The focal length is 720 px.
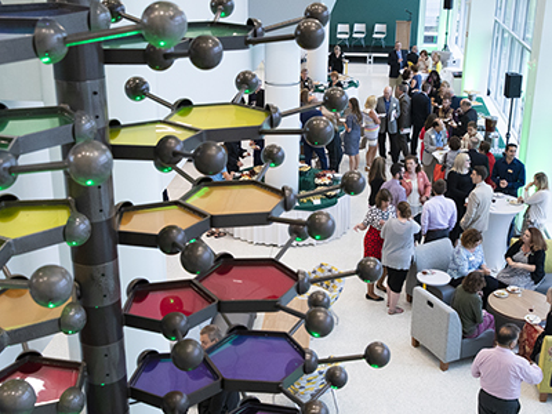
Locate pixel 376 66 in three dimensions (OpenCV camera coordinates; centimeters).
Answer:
(343, -481, 2479)

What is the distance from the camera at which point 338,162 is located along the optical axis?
11.9 m

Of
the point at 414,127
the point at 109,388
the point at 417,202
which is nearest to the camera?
the point at 109,388

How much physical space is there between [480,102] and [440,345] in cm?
972

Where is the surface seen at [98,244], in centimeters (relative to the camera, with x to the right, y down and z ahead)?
(-41, 9, 166)

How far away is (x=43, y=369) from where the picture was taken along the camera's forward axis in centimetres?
178

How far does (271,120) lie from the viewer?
1.79 m

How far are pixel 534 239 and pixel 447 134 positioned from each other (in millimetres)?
4743

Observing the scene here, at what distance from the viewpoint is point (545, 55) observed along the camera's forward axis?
987cm

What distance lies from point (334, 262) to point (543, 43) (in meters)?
4.13

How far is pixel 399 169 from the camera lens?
890cm

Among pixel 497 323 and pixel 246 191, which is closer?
pixel 246 191

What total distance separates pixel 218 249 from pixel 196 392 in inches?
312

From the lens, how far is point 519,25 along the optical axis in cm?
1560

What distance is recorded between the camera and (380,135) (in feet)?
41.6

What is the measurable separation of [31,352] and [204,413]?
142 cm

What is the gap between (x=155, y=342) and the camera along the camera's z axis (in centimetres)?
445

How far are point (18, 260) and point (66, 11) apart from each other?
17.0ft

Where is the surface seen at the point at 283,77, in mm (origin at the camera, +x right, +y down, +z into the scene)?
(99, -1686, 9438)

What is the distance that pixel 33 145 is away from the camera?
1359 mm

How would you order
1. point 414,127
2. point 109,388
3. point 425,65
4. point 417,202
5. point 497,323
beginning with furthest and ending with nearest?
1. point 425,65
2. point 414,127
3. point 417,202
4. point 497,323
5. point 109,388

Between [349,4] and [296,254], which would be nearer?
[296,254]

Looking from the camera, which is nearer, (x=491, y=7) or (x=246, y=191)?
(x=246, y=191)
